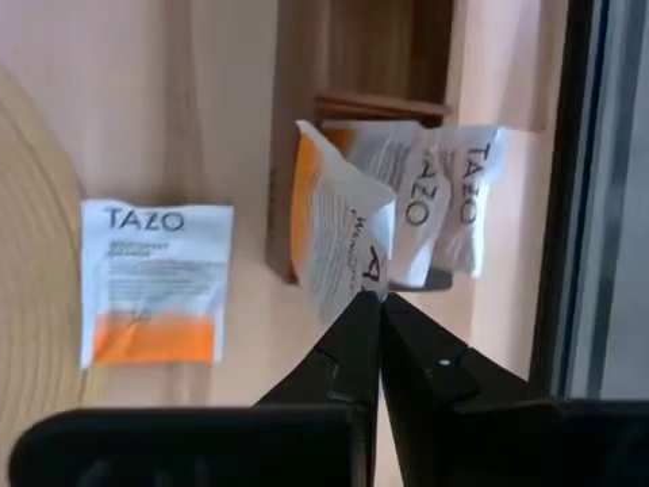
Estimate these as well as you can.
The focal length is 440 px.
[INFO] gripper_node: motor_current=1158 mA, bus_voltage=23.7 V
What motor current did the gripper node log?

1158 mA

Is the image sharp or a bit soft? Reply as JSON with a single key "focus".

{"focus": "a bit soft"}

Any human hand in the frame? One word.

No

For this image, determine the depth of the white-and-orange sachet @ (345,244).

Approx. 11.4 cm

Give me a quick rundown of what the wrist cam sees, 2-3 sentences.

A black two-fingered gripper reaches in from the bottom toward some TAZO sachets bunched in a brown wooden holder. Another TAZO sachet with an orange bottom lies flat on the pale surface to the left. There's a round, wood-look item at the left edge and a dark and grey strip down the right side.

